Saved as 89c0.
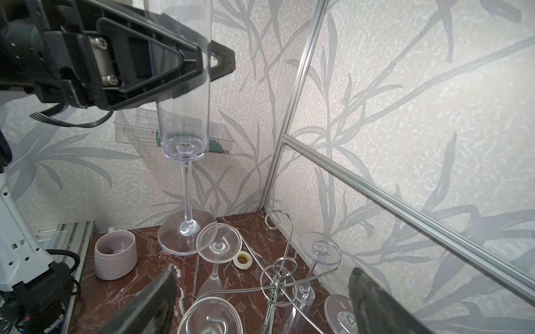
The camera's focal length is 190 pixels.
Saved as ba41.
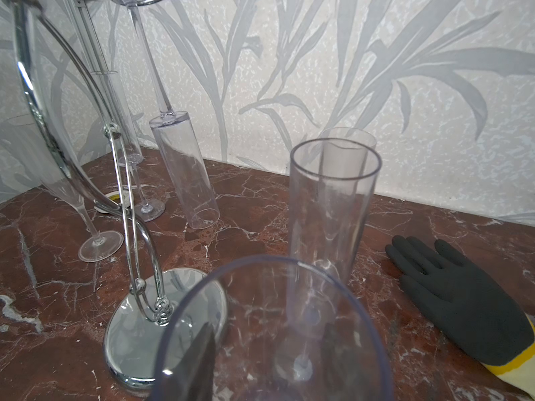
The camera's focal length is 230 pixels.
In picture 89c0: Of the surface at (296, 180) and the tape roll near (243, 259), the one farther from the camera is the surface at (296, 180).
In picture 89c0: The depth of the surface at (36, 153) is 53.3cm.
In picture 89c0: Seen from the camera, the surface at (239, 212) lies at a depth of 102.9cm.
